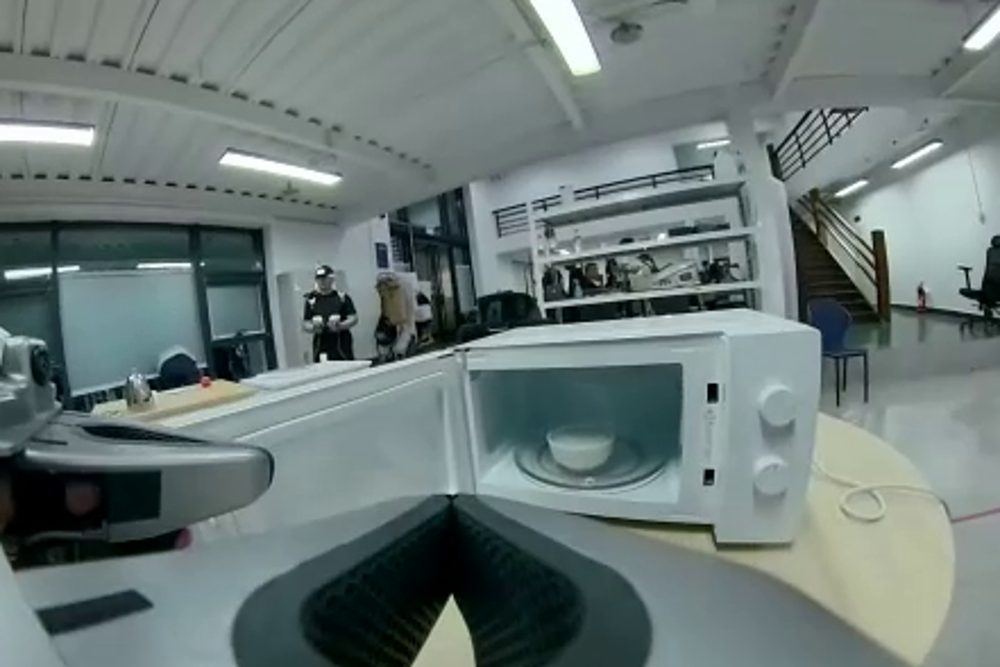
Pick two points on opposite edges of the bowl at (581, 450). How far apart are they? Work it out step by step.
True size ≈ 9.4 cm
Edges: (549, 449), (613, 449)
Apparent size = 613 - 549 = 64 px
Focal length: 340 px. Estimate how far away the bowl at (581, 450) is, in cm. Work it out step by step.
Depth = focal length × true size / apparent size = 340 × 9.4 / 64 = 49.9 cm
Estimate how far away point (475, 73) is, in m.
2.342
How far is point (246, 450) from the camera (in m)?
0.133
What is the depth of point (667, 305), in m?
2.973
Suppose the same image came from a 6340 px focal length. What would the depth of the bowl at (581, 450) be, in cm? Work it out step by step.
Depth = focal length × true size / apparent size = 6340 × 9.4 / 64 = 931.2 cm
